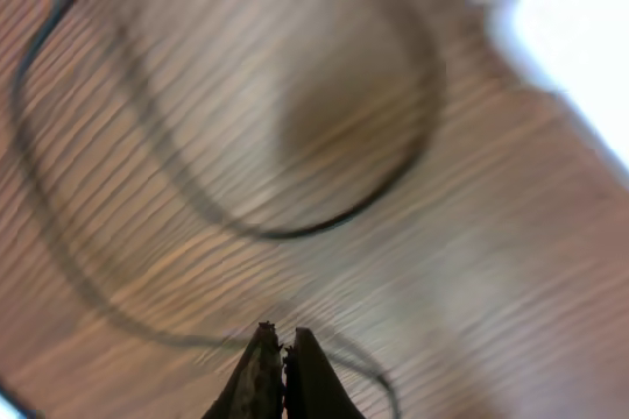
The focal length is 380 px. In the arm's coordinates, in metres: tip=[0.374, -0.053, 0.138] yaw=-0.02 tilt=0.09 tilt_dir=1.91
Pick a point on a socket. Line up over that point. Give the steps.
Socket: at (593, 80)
Going straight down, the gripper lands at: (302, 184)
Offset right in the image: about 0.140 m
Offset up in the image: about 0.063 m
Image right, in the arm's axes = (cos(yaw), sin(yaw)) = (cos(-0.02), sin(-0.02)) = (1.000, -0.020)
Image up, in the arm's axes = (-sin(yaw), cos(yaw)) = (0.020, 1.000)
Move = offset right * image right + offset up * image up = 0.140 * (1.000, -0.020) + 0.063 * (0.020, 1.000) = (0.141, 0.060) m
Target = tip + move = (0.374, -0.053) + (0.141, 0.060) = (0.515, 0.007) m
Distance to move = sqrt(0.141^2 + 0.060^2) = 0.153 m
Lined up before the move (within 0.02 m)? 0.153 >= 0.02, so no
